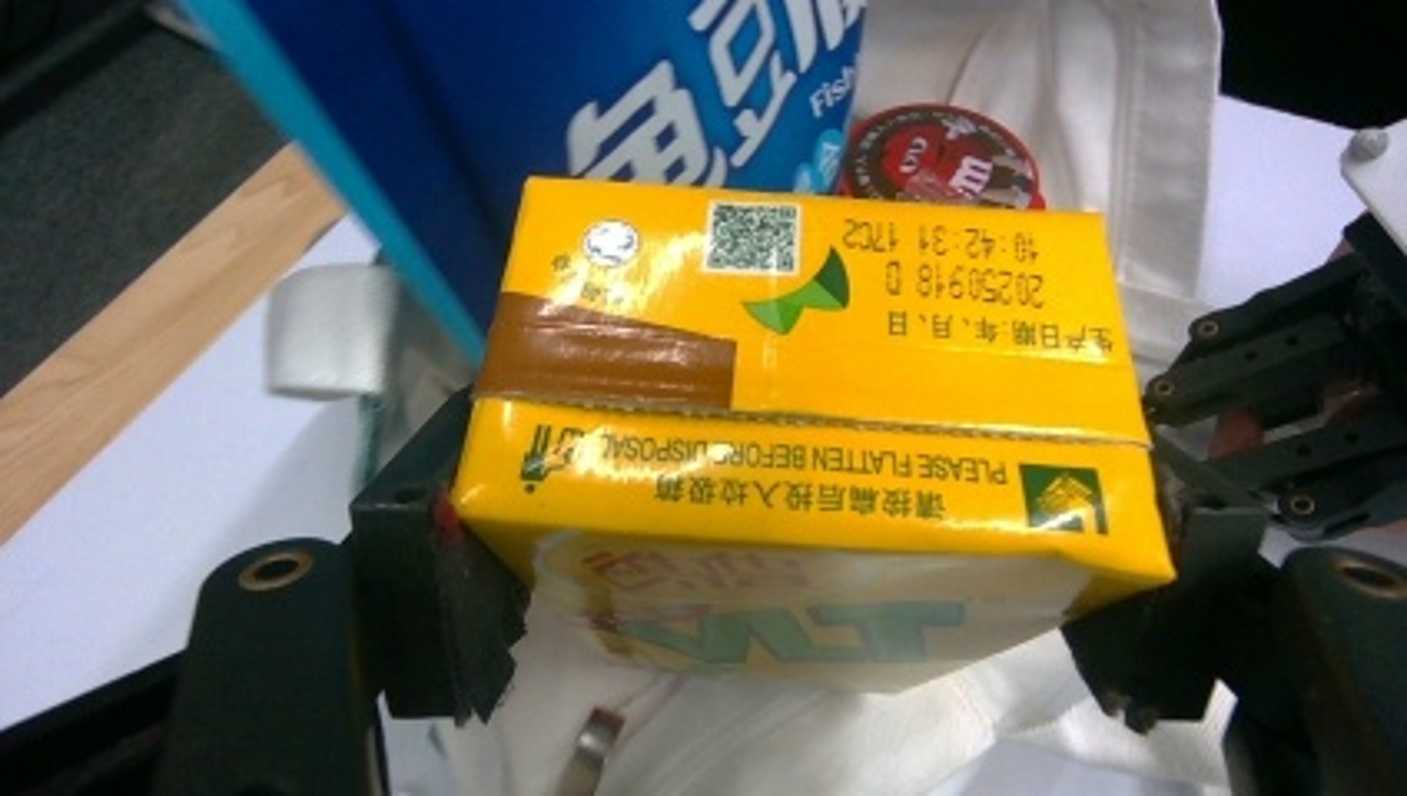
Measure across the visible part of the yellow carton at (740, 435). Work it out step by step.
True size ~ 6.6 cm
Endpoints: (474, 418), (1149, 462)
Size in pixels = sqrt((1149 - 474)**2 + (462 - 418)**2) = 676 px
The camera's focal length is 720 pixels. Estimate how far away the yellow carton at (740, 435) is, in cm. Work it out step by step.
Distance from the camera = focal length * true size / size in pixels = 720 * 6.6 / 676 = 7.0 cm
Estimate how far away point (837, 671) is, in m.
0.144
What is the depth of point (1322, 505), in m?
0.183
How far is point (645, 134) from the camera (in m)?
0.133
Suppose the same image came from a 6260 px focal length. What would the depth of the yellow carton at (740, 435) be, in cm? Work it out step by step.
Distance from the camera = focal length * true size / size in pixels = 6260 * 6.6 / 676 = 61.1 cm
